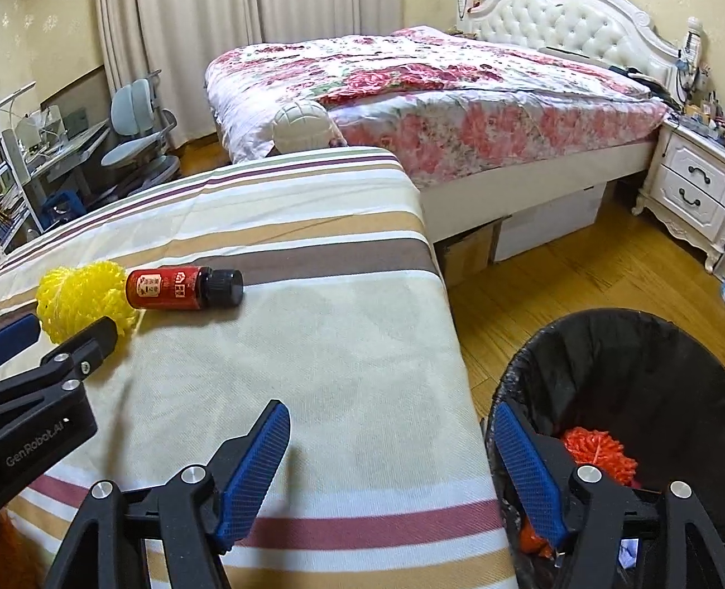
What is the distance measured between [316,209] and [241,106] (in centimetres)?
51.2

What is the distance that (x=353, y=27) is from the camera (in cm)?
223.2

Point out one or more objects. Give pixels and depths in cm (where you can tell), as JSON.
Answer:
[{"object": "striped sheet", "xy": [308, 360], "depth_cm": 14.8}, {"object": "wooden floor", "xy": [570, 276], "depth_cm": 103.2}, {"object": "red bottle", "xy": [183, 287], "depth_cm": 16.3}, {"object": "black-lined bin", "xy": [687, 381]}, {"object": "floral bed", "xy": [447, 97], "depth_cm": 58.1}, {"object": "white nightstand", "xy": [698, 192]}]

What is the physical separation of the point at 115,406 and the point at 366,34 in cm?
315.3

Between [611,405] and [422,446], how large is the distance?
0.785ft

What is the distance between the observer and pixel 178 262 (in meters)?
0.210

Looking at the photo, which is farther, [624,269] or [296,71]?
[624,269]

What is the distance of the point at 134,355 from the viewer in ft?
0.517

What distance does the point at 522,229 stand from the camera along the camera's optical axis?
102.5 centimetres

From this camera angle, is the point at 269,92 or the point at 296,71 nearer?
the point at 269,92

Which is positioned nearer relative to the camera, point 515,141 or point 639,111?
point 515,141

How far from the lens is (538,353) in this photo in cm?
21.8

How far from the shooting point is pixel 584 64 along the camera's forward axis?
3.411 feet

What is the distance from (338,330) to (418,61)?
853 mm

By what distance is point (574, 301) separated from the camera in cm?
95.0

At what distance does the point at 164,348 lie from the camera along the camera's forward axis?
15.9cm

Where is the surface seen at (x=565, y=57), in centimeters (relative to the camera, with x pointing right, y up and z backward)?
(101.1, 127.7, -125.0)

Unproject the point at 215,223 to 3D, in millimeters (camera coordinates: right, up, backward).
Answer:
(-112, 55, -241)
